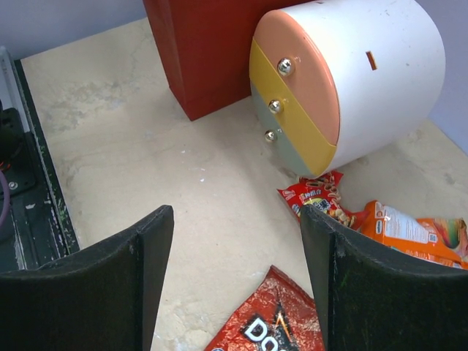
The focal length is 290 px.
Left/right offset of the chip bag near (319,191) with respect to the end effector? 12.9 centimetres to the right
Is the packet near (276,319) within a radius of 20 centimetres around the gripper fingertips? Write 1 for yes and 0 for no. 0
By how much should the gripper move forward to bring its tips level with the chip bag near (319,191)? ~18.9 centimetres
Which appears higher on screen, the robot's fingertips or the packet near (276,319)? the robot's fingertips
